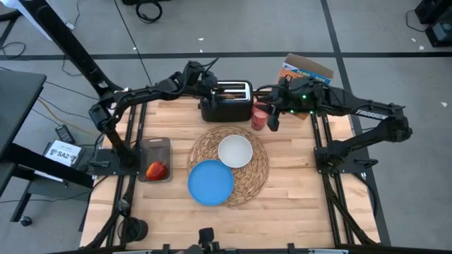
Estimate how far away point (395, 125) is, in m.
0.656
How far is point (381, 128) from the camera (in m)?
0.739
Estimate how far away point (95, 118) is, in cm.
68.8
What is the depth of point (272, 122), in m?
0.679
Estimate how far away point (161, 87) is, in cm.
79.4
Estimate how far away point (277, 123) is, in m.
0.701
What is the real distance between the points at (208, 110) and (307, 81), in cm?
41.3
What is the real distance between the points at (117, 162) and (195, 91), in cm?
44.8
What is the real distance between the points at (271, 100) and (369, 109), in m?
0.285
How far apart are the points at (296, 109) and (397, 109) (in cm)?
28.0
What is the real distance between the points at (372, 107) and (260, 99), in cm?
33.0
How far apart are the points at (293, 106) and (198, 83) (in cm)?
39.4
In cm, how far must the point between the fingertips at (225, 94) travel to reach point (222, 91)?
2.0
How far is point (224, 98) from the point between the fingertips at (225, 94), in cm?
3.1
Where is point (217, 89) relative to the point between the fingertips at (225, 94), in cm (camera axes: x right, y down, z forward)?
-3.4, -2.0, -0.7
